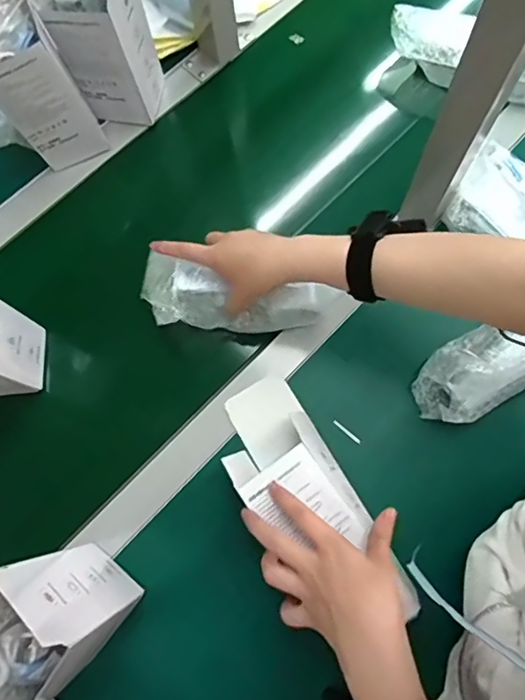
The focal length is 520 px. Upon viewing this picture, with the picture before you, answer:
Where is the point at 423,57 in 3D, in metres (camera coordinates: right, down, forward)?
(0.194, -0.352, 0.600)

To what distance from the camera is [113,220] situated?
81.4 cm

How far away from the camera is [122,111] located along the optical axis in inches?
24.29

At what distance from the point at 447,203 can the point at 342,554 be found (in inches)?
14.91

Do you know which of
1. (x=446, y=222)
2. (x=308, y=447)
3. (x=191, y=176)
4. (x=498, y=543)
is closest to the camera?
(x=498, y=543)

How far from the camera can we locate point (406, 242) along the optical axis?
1.342 ft

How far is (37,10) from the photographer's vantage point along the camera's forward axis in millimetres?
493

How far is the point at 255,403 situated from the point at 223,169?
0.48 meters

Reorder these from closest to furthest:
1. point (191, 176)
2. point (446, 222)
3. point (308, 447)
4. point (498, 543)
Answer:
1. point (498, 543)
2. point (308, 447)
3. point (446, 222)
4. point (191, 176)

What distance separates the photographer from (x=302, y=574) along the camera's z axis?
0.42 m

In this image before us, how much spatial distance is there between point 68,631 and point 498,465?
1.399ft

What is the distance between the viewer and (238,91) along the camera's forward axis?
2.461ft

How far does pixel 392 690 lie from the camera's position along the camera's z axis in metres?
0.34

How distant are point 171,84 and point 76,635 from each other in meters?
0.61

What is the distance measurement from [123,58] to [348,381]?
42.4 centimetres

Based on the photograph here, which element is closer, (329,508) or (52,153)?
(329,508)

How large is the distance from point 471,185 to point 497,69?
0.546 ft

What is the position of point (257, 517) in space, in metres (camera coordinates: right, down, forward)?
(-0.004, 0.138, 0.447)

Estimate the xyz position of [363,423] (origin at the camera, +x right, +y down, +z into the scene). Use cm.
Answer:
(11.6, 8.2, 59.4)

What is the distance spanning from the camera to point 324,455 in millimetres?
506

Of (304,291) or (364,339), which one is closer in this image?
(304,291)

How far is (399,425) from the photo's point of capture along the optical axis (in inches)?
23.09

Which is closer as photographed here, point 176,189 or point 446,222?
point 446,222
